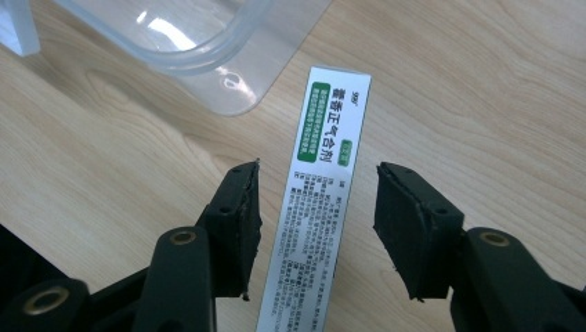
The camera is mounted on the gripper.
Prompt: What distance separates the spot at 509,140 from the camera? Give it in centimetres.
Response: Around 22.0 centimetres.

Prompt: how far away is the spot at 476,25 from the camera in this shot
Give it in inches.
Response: Its depth is about 9.1 inches.

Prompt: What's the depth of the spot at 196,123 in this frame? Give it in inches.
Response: About 9.1 inches.

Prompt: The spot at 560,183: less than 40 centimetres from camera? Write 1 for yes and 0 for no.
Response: 1

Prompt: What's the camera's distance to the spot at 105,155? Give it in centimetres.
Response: Depth: 23.1 centimetres.

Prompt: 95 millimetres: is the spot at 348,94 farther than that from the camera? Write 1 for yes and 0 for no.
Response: 1

